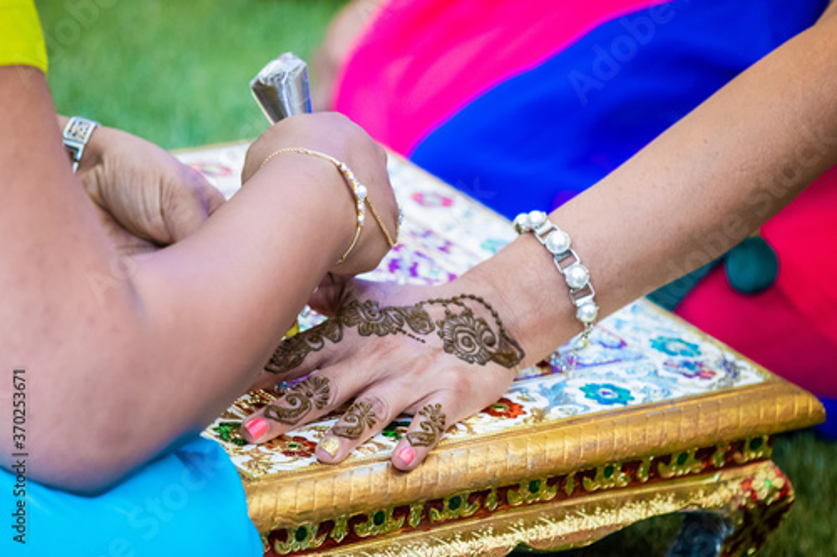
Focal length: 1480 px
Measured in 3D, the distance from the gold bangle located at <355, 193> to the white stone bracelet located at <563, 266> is 15.2 cm.
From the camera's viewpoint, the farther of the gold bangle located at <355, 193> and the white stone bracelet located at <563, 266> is the white stone bracelet.
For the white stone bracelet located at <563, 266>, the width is 1.1 cm.
